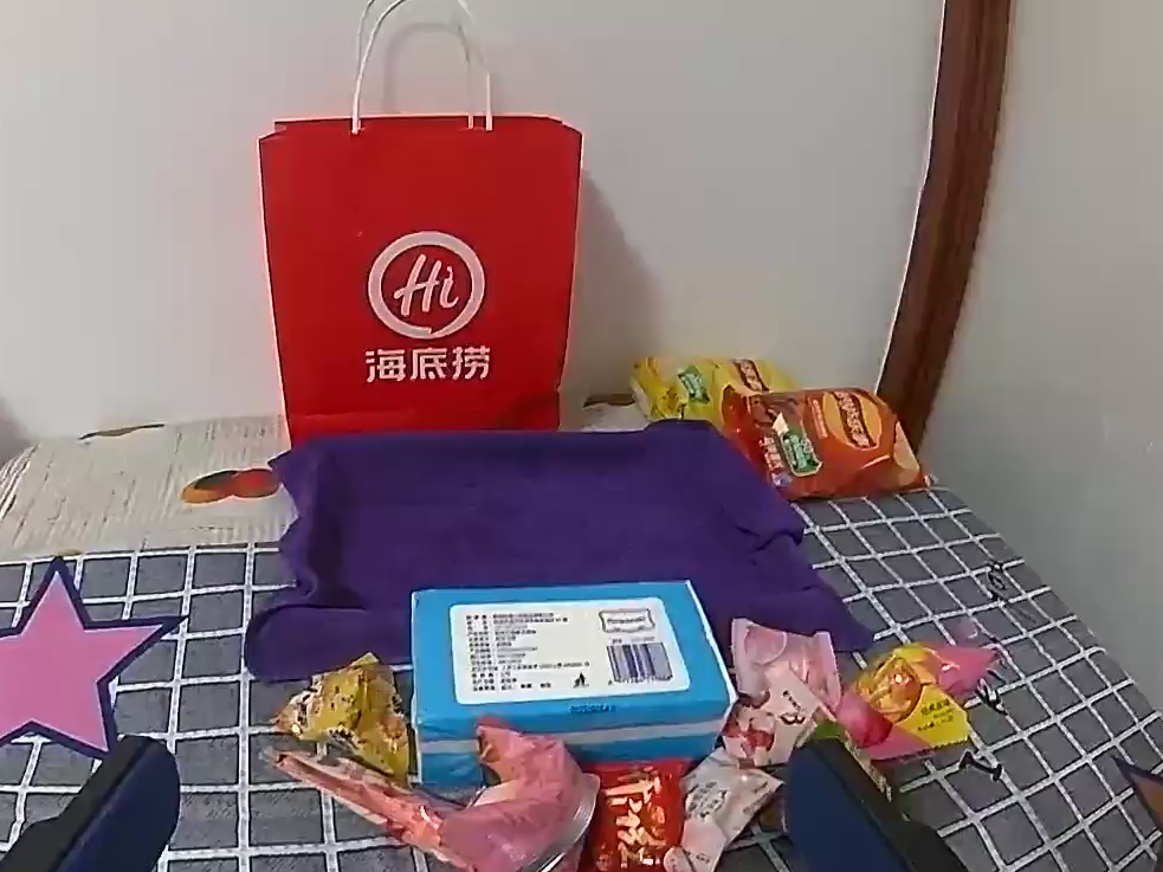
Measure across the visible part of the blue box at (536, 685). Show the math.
Physical span ≈ 15.5 cm
Opposite edges: (414, 689), (729, 679)
Span in pixels = √((729 − 414)² + (689 − 679)²) = 315 px
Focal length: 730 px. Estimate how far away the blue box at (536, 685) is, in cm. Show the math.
Distance = focal length × physical span / span in pixels = 730 × 15.5 / 315 = 35.9 cm
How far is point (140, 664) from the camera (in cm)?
40.8
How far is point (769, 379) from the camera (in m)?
0.659
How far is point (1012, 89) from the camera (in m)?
0.507
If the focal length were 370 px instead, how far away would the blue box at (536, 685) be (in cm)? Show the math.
Distance = focal length × physical span / span in pixels = 370 × 15.5 / 315 = 18.2 cm
